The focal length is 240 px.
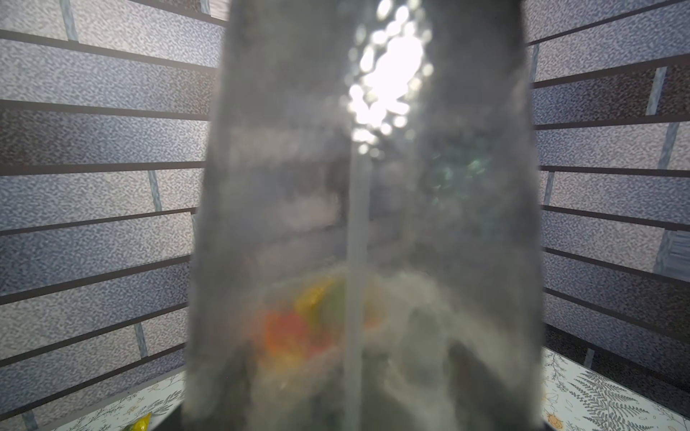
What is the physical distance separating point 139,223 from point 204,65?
30.6cm

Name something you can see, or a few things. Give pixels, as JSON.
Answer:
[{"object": "smoky-grey see-through plastic bottle", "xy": [299, 224]}]

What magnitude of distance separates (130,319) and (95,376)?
102mm

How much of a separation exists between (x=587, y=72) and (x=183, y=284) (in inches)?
35.78

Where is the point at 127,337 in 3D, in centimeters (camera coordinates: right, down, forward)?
(-42.3, 22.0, 46.0)

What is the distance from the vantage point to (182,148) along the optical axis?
468mm

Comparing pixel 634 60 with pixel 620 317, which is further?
pixel 620 317

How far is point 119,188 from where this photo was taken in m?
0.42

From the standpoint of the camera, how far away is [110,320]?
0.44 meters

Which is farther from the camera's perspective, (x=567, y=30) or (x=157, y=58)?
(x=567, y=30)

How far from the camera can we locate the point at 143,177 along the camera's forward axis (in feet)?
1.44

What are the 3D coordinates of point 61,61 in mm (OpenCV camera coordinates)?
(-429, -213, 361)

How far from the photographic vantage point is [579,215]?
1.693ft

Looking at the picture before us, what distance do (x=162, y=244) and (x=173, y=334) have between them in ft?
0.61

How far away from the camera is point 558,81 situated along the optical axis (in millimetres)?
512

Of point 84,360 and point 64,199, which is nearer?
point 64,199

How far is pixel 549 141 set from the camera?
1.769ft

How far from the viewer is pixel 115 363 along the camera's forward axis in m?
0.46
